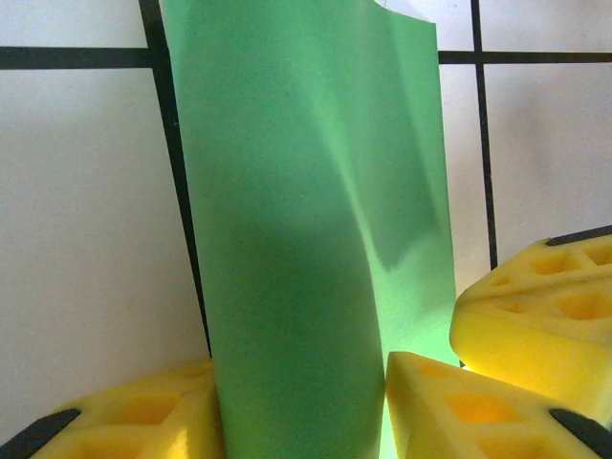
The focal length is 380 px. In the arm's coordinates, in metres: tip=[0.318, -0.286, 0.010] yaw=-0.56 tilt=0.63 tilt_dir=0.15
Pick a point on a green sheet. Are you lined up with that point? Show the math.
Green sheet: at (309, 99)
Where the gripper would land if lowered straight down: (309, 369)
Error right in the picture: about -0.007 m
Error up in the picture: about 0.062 m
Picture right, in the arm's axes = (cos(yaw), sin(yaw)) = (cos(-0.56), sin(-0.56)) = (0.847, -0.531)
Picture up, in the arm's axes = (-sin(yaw), cos(yaw)) = (0.531, 0.847)
Move = error right * picture right + error up * picture up = -0.007 * (0.847, -0.531) + 0.062 * (0.531, 0.847) = (0.027, 0.056) m
Target = tip + move = (0.318, -0.286) + (0.027, 0.056) = (0.345, -0.230) m
Distance to move = sqrt(0.027^2 + 0.056^2) = 0.062 m
Lined up (within 0.02 m)? 0.062 >= 0.02, so no
